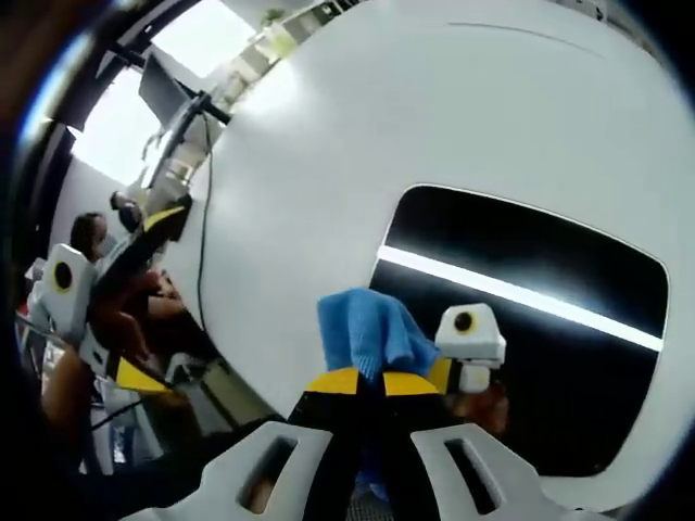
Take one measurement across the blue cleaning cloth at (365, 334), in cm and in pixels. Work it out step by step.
Real size ≈ 5.3 cm
Edges: (322, 339), (420, 328)
Apparent size = √((420 - 322)² + (339 - 328)²) = 99 px
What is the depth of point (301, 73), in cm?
31.3
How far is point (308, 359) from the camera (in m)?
0.157
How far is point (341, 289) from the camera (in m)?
0.160
